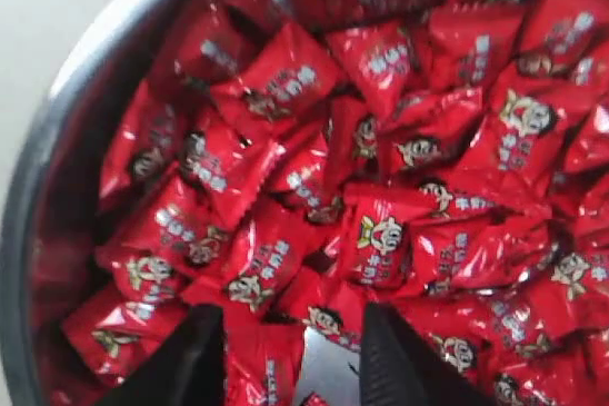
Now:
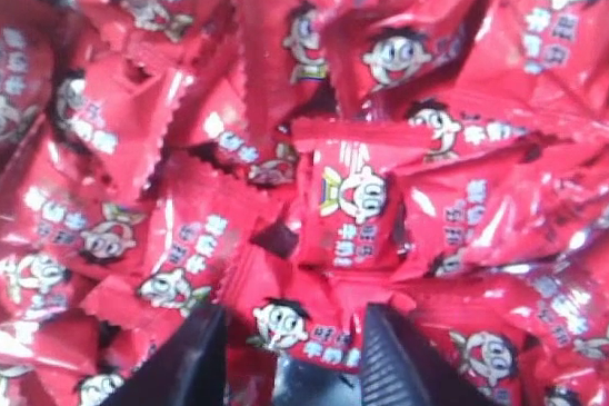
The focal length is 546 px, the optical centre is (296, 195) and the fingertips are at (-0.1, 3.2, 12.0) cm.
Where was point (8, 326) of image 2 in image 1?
[129, 306]
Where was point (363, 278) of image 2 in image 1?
[378, 293]
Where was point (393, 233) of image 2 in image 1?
[403, 263]
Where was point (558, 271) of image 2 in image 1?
[507, 299]
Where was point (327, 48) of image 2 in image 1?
[378, 142]
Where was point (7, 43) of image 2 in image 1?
[166, 114]
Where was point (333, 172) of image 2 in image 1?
[368, 220]
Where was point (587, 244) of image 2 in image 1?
[528, 280]
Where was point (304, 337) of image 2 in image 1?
[337, 333]
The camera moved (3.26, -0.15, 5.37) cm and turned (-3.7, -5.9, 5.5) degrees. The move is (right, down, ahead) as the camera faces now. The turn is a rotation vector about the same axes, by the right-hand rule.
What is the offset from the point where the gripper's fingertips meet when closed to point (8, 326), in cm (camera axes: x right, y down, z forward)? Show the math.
Match in image 1: (129, 306)
Lens distortion: small
Corrected for the turn = (129, 306) rotated by (3.7, 5.9, -5.5) degrees = (200, 280)
Shift in x = 200 - 8 = 192 px
Pixels from centre = 200 - 296 = -96 px
Depth = (focal length * move right - pixels from centre * move ahead) / shift = (546 * 3.26 - (-96) * 5.37) / 192 = (1779.96 - (-515.52)) / 192 = 2295.48 / 192 = 12.0 cm
Right of the camera = (x - centre x) * depth / focal length = (8 - 296) * 12.0 / 546 = -6.3 cm
Down from the camera = (y - centre y) * depth / focal length = (326 - 195) * 12.0 / 546 = 2.9 cm
Offset = (right, down, depth) - fingertips = (-6.3, 2.9, 12.0) - (-0.1, 3.2, 12.0) = (-6.2, -0.3, 0.0) cm
Between the fingers? no
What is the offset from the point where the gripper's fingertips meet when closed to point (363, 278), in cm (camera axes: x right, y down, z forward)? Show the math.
Match in image 1: (378, 293)
Lens distortion: small
Corrected for the turn = (378, 293) rotated by (3.7, 5.9, -5.5) degrees = (443, 248)
Shift in x = 443 - 363 = 80 px
Pixels from centre = 443 - 296 = 147 px
Depth = (focal length * move right - pixels from centre * move ahead) / shift = (546 * 3.26 - 147 * 5.37) / 80 = (1779.96 - 789.39) / 80 = 990.57 / 80 = 12.4 cm
Right of the camera = (x - centre x) * depth / focal length = (363 - 296) * 12.4 / 546 = 1.5 cm
Down from the camera = (y - centre y) * depth / focal length = (278 - 195) * 12.4 / 546 = 1.9 cm
Offset = (right, down, depth) - fingertips = (1.5, 1.9, 12.4) - (-0.1, 3.2, 12.0) = (1.6, -1.3, 0.4) cm
Between the fingers? maybe
